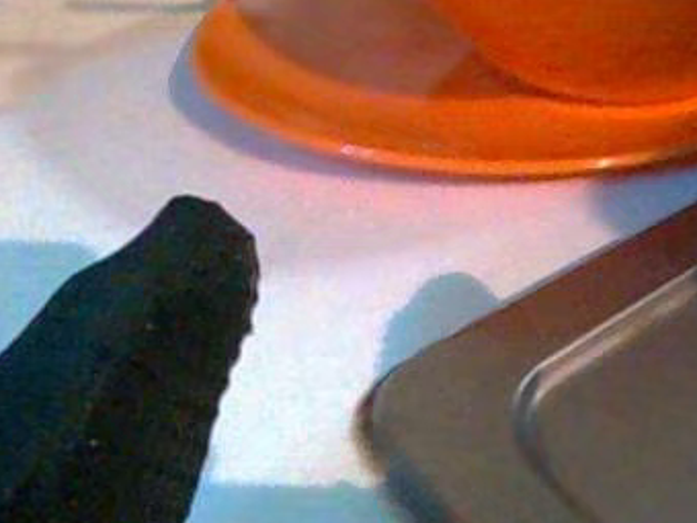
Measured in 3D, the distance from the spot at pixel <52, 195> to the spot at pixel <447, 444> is 141mm.
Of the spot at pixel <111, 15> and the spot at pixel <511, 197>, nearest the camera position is the spot at pixel <511, 197>.
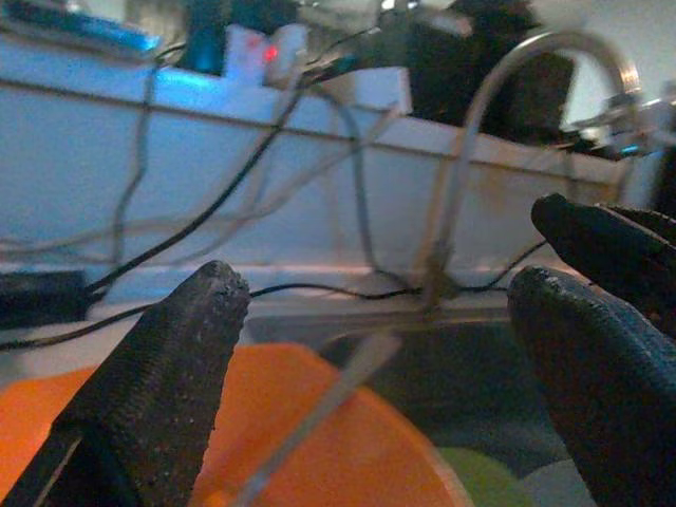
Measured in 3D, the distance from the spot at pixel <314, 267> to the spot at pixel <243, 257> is 90mm.
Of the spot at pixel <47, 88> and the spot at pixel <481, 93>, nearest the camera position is the spot at pixel <47, 88>.
